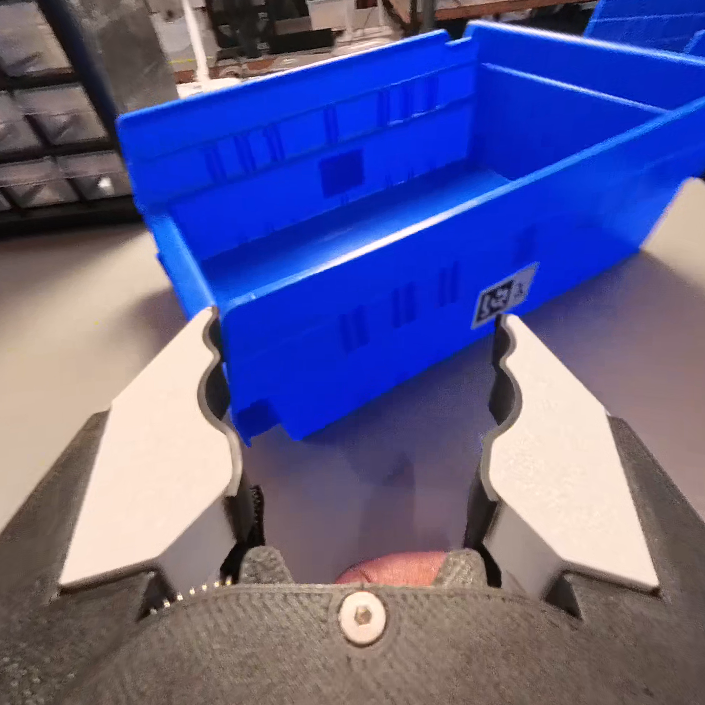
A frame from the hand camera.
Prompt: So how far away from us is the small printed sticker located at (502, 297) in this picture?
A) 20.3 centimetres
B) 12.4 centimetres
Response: A

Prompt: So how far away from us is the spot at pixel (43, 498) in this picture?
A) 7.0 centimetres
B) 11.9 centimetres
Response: A

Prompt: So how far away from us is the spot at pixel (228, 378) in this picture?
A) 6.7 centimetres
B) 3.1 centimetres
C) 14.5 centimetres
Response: C

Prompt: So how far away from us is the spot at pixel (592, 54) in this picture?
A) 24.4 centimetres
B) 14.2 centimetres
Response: A

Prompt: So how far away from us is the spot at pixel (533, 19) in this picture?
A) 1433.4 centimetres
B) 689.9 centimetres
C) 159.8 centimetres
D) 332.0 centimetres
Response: C

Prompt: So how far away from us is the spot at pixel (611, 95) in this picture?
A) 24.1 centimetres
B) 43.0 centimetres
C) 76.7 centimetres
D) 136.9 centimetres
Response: A

